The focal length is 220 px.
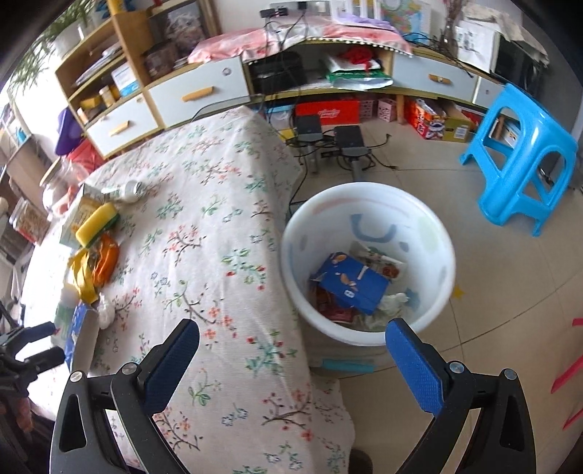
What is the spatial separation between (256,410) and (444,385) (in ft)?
0.457

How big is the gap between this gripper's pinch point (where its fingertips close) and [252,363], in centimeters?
6.7

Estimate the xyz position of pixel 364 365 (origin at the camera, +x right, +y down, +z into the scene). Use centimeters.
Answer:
(11.4, 17.3, 31.7)

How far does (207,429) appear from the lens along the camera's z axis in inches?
5.28

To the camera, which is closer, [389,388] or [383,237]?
[383,237]

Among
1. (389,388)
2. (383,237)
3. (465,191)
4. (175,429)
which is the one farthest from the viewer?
(465,191)

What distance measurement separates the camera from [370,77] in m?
0.595

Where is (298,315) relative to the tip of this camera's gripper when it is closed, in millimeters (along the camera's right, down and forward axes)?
(4, 16, 68)

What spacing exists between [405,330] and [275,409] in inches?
4.55

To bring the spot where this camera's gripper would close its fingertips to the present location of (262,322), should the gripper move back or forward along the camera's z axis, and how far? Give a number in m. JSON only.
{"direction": "forward", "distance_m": 0.050}

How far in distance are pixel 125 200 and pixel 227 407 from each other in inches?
12.59

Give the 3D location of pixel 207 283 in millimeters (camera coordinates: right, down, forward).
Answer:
(-82, 25, 203)

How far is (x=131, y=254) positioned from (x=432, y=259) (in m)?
0.375

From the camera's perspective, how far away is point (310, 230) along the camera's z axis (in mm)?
275

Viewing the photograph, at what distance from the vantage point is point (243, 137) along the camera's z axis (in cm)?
32.1

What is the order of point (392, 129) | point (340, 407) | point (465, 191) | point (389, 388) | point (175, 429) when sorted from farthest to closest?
point (392, 129) → point (465, 191) → point (389, 388) → point (340, 407) → point (175, 429)

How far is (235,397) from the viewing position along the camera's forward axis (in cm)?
14.9

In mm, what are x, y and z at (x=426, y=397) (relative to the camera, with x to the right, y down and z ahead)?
(49, 52, 60)

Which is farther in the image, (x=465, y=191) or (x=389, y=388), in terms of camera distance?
(x=465, y=191)

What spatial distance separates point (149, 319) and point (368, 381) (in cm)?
42.8

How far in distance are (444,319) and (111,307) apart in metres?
0.635

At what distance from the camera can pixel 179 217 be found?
25.4cm

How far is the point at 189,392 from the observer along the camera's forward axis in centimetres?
15.2

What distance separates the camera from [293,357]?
0.168 m

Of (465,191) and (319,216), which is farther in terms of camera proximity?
(465,191)

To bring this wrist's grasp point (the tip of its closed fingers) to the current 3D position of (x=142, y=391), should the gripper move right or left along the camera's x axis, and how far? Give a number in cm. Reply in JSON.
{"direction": "left", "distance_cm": 5.3}

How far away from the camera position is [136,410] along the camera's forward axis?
0.141 feet
